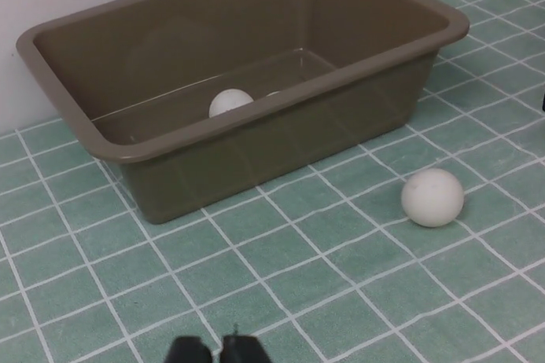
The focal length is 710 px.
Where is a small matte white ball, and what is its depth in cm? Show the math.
Location: (432, 192)
Opposite edges: (401, 198), (463, 198)
Apparent size = 463 - 401 = 62 px
Physical size ≈ 4.0 cm
Distance = focal length · physical size / apparent size = 710 · 4.0 / 62 = 45.8 cm
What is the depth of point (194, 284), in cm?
48.1
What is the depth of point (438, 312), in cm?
44.0
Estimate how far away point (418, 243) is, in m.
0.488
